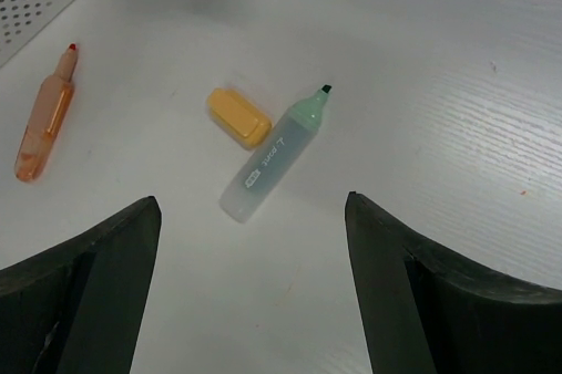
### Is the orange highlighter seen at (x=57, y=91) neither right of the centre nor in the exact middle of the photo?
yes

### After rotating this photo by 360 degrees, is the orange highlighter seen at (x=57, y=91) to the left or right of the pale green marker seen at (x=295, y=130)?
left

